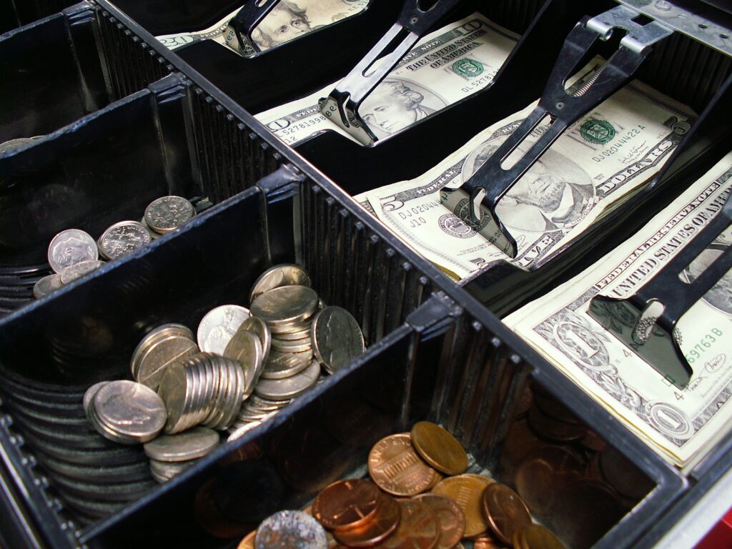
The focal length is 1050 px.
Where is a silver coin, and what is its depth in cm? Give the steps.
Position in the image: (183, 445)
Edge pixels: (145, 452), (218, 438)
Span in pixels = sqrt((218 - 145)**2 + (452 - 438)**2) = 74 px
Physical span ~ 2.0 cm
Depth = focal length * physical span / span in pixels = 1050 * 2.0 / 74 = 28.4 cm
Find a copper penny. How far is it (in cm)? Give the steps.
Position in the image: (346, 504)
Edge pixels: (312, 515), (380, 492)
Span in pixels = sqrt((380 - 312)**2 + (515 - 492)**2) = 72 px
Physical span ~ 1.9 cm
Depth = focal length * physical span / span in pixels = 1050 * 1.9 / 72 = 27.7 cm
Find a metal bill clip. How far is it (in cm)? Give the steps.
Position in the image: (555, 114)
Edge pixels: (467, 221), (638, 14)
Span in pixels = sqrt((638 - 467)**2 + (221 - 14)**2) = 268 px
Physical span ~ 9.3 cm
Depth = focal length * physical span / span in pixels = 1050 * 9.3 / 268 = 36.4 cm
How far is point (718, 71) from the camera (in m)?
0.39
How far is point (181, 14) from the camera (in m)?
0.44
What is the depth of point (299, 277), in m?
0.33
